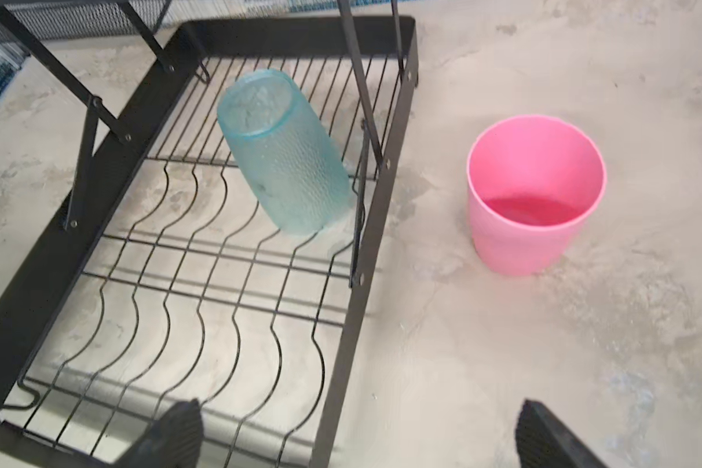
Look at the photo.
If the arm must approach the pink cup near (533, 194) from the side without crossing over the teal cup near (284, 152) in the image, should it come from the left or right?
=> right
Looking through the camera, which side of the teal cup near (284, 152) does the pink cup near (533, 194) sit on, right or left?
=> right
